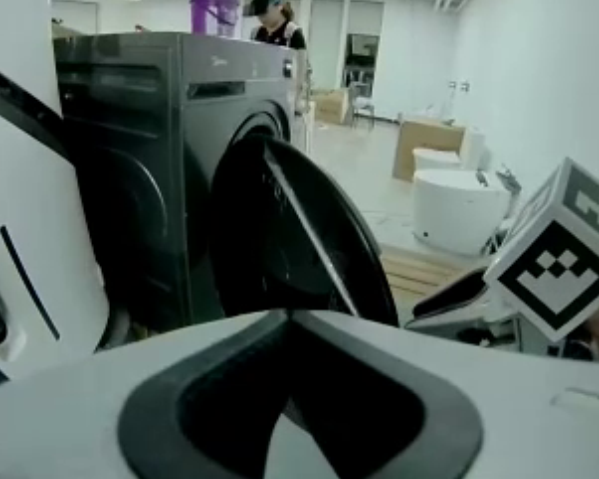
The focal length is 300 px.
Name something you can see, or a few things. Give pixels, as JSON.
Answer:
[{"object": "door", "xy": [293, 241]}]

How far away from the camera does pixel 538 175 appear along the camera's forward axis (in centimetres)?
147.1

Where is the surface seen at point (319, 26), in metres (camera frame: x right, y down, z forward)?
(0.416, -3.897, 4.633)

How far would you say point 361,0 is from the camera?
4183 mm

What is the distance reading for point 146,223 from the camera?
2.137ft

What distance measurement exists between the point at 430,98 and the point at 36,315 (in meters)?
5.613

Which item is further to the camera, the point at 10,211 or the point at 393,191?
the point at 393,191

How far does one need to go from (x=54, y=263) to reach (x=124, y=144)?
28.9 centimetres

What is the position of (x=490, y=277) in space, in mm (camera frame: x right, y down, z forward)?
(117, 27, 173)

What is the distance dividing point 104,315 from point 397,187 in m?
2.808

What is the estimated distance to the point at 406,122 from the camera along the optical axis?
2815 mm

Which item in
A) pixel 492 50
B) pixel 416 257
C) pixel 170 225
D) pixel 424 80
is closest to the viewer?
pixel 170 225

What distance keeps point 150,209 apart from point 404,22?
216.13 inches

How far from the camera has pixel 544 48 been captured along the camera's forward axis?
1367mm

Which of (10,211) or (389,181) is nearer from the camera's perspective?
(10,211)

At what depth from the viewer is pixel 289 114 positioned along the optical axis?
0.916m

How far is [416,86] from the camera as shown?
4.588 meters

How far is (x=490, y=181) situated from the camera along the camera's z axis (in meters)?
1.828
